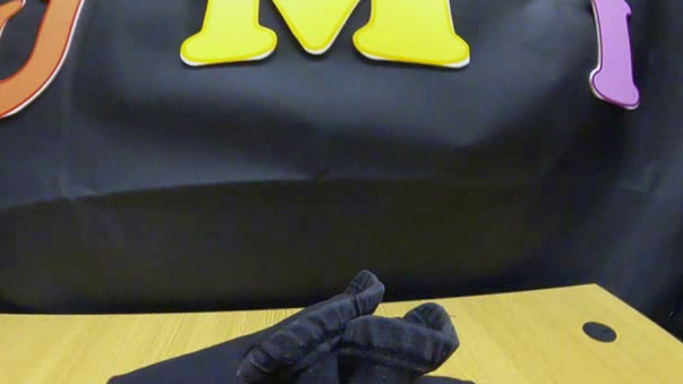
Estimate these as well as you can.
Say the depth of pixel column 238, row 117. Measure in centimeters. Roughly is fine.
39 cm
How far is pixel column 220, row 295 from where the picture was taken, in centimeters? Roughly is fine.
42 cm
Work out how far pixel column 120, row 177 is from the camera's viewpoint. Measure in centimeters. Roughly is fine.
37 cm
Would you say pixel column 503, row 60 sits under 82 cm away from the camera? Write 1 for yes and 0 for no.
1
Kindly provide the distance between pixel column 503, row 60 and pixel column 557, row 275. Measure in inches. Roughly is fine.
15 in
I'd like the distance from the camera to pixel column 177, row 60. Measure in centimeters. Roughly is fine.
37 cm
